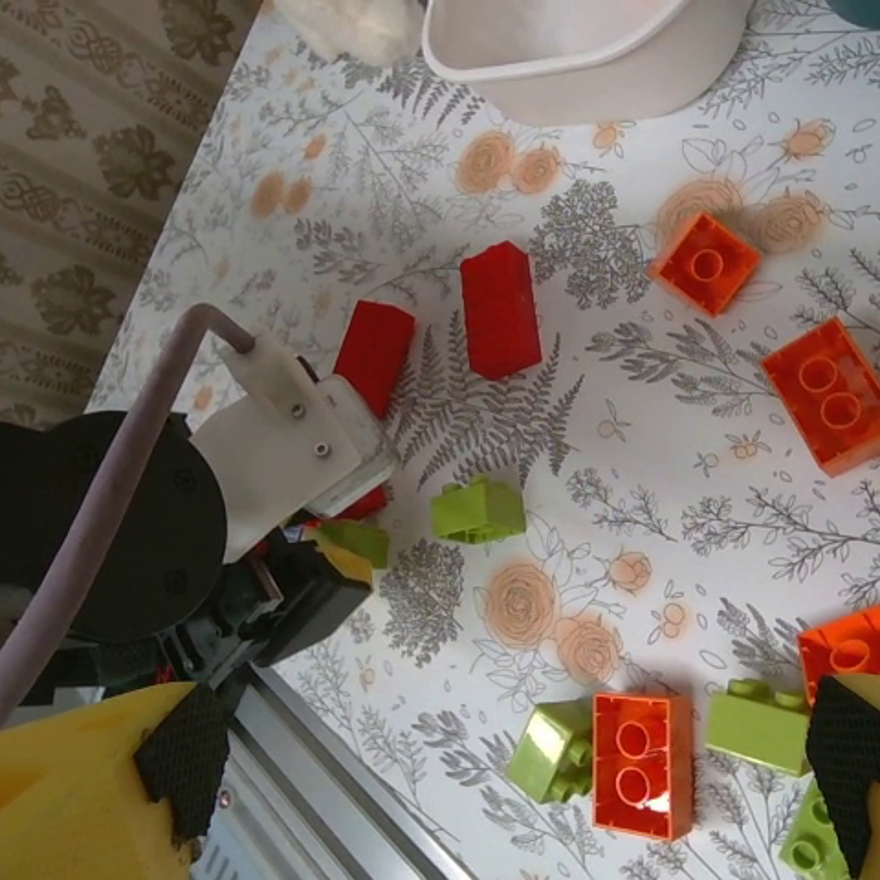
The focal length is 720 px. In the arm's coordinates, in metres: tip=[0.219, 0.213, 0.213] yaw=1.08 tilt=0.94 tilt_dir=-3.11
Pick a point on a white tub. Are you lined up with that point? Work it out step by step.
White tub: at (554, 63)
Where the gripper would land if it went straight down: (840, 692)
Offset right in the image ≈ -0.061 m
Offset up in the image ≈ 0.258 m
Image right, in the arm's axes = (cos(yaw), sin(yaw)) = (cos(1.08), sin(1.08)) = (0.471, 0.882)
Image up, in the arm's axes = (-sin(yaw), cos(yaw)) = (-0.882, 0.471)
Move = offset right · image right + offset up · image up = -0.061 · (0.471, 0.882) + 0.258 · (-0.882, 0.471) = (-0.256, 0.068) m
Target = tip + move = (0.219, 0.213) + (-0.256, 0.068) = (-0.037, 0.281) m
Length of the move = √((-0.256)² + 0.068²) = 0.265 m
Lined up (within 0.02 m)? 0.265 ≥ 0.02, so no
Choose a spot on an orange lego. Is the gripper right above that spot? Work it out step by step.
Orange lego: at (840, 404)
Where the gripper would land if it went straight down: (840, 692)
Offset right in the image ≈ 0.019 m
Offset up in the image ≈ 0.096 m
Image right, in the arm's axes = (cos(yaw), sin(yaw)) = (cos(1.08), sin(1.08)) = (0.471, 0.882)
Image up, in the arm's axes = (-sin(yaw), cos(yaw)) = (-0.882, 0.471)
Move = offset right · image right + offset up · image up = 0.019 · (0.471, 0.882) + 0.096 · (-0.882, 0.471) = (-0.076, 0.062) m
Target = tip + move = (0.219, 0.213) + (-0.076, 0.062) = (0.143, 0.275) m
Length of the move = √((-0.076)² + 0.062²) = 0.098 m
Lined up (within 0.02 m)? 0.098 ≥ 0.02, so no
